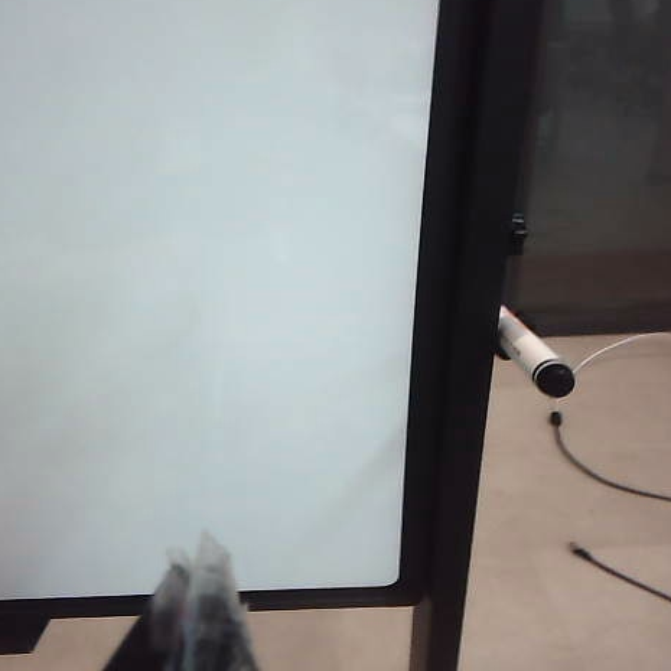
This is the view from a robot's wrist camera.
The approach-axis offset between the TCP and the black post near <488, 15> is 22 cm.
In the pointing direction, the distance still to close between the jaws and the whiteboard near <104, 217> is 22 cm.
The side-to-side move that centers the gripper on the whiteboard is 6 cm left.
